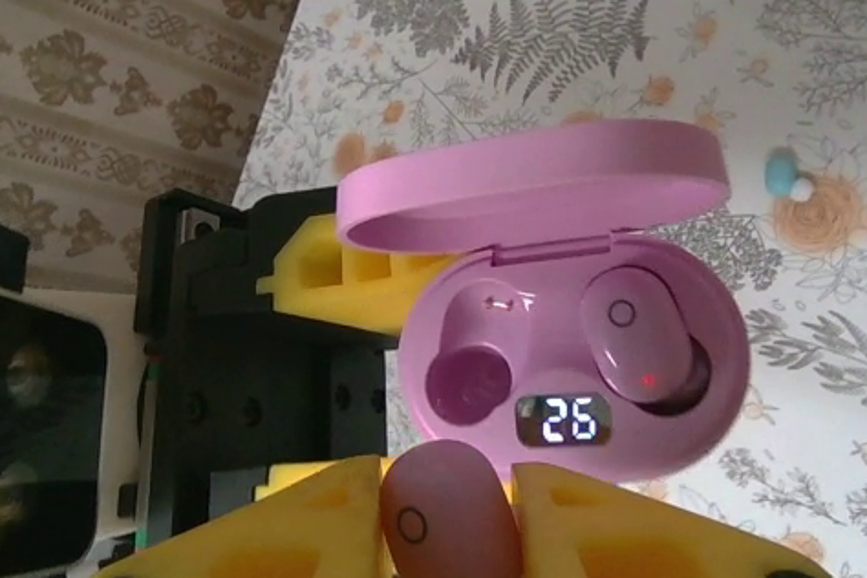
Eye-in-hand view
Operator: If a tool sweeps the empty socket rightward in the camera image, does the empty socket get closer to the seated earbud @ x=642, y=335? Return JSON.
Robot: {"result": "yes"}
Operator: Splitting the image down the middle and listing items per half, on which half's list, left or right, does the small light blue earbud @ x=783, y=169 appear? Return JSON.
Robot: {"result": "right"}
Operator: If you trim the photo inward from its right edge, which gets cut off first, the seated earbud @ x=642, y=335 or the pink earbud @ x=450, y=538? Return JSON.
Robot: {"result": "the seated earbud"}
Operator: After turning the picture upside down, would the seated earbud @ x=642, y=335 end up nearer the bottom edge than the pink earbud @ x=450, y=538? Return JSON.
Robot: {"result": "yes"}
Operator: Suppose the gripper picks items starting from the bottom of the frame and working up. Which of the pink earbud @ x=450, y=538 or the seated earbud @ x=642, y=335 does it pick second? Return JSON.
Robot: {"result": "the seated earbud"}
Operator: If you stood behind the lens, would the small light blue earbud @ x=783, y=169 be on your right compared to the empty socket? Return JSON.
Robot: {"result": "yes"}
